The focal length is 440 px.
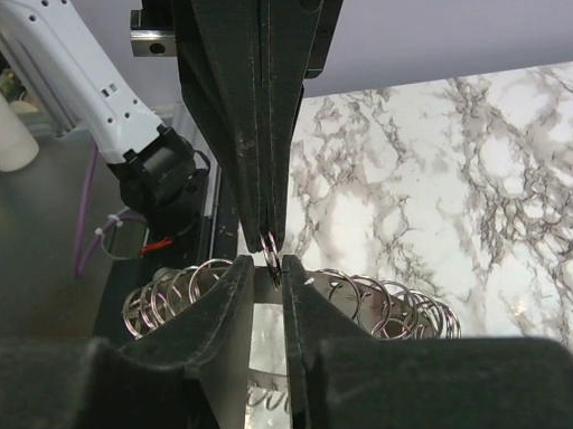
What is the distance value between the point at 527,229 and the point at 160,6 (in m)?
0.48

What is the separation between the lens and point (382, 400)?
0.101 ft

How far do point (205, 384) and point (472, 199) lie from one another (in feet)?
1.78

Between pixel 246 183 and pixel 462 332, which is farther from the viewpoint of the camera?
pixel 462 332

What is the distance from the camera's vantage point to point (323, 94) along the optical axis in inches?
30.37

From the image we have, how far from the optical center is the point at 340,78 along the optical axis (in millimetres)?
749

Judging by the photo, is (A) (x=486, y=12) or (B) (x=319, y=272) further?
(A) (x=486, y=12)

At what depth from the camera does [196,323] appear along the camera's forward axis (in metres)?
0.09

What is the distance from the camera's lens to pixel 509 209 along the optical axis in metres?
0.53

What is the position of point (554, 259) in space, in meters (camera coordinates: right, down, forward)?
(0.291, 0.049, 0.474)

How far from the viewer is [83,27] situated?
417 millimetres

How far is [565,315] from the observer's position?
433 millimetres

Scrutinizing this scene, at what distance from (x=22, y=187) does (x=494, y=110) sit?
740mm

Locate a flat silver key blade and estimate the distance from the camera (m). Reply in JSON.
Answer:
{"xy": [272, 259], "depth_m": 0.150}

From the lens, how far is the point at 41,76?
70.3 centimetres

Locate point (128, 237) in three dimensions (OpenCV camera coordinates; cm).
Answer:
(-21.4, 3.1, 59.2)

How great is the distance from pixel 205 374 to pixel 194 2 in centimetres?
9.8

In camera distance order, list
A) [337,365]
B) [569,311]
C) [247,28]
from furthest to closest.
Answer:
[569,311]
[247,28]
[337,365]
